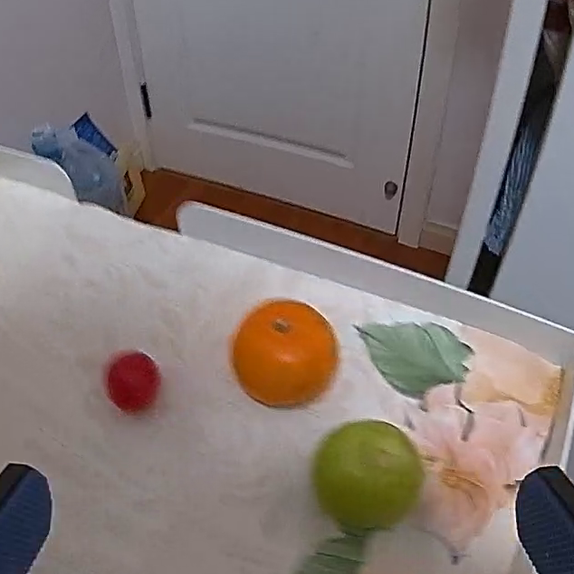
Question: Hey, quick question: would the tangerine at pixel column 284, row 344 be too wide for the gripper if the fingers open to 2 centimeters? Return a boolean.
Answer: true

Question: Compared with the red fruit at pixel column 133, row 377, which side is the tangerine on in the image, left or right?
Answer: right

